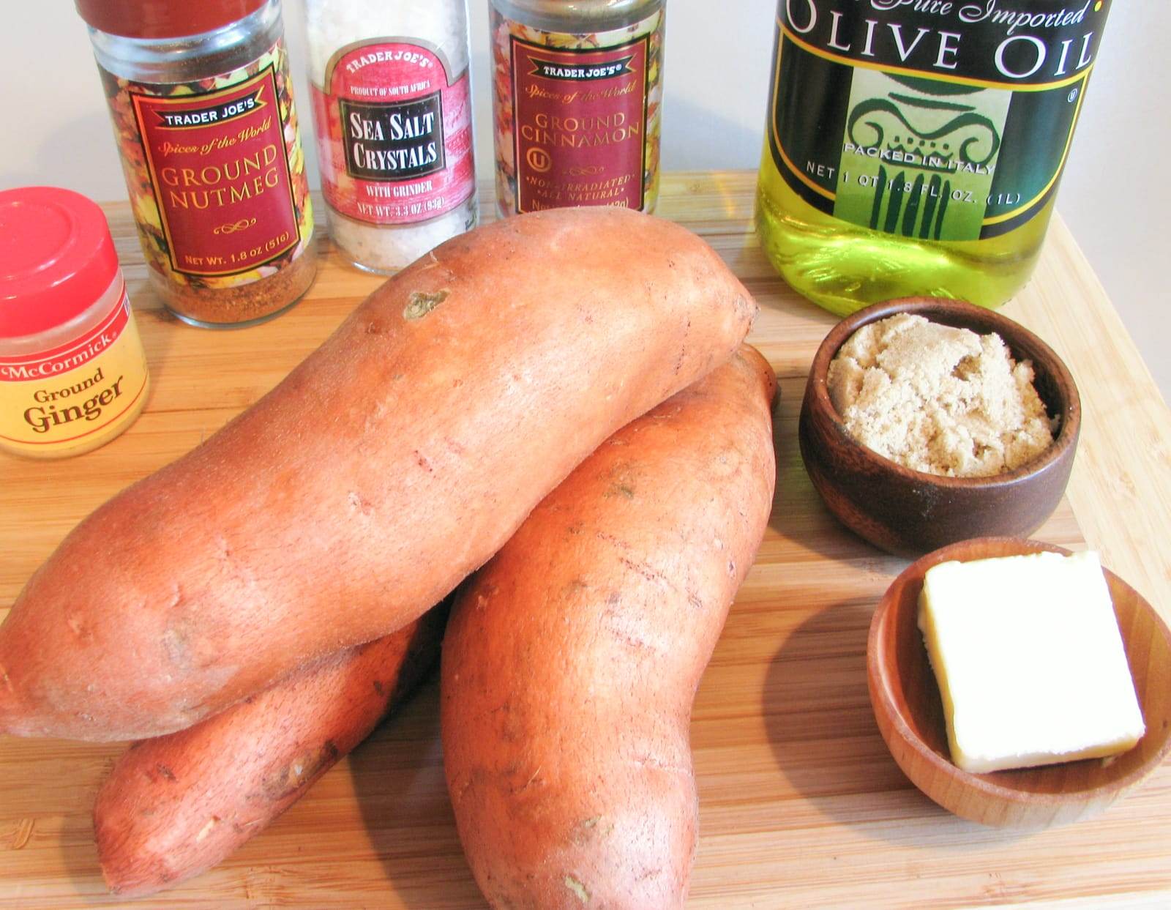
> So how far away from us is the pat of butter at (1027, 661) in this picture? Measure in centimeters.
Approximately 48.1 centimeters
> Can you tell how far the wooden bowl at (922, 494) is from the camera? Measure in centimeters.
Approximately 51.2 centimeters
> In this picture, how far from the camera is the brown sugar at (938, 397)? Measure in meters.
Approximately 0.529 meters
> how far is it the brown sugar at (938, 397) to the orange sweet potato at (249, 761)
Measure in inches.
Approximately 8.4 inches
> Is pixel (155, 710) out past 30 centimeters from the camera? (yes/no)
Yes
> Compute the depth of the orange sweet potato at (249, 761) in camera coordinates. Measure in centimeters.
Approximately 47.3 centimeters
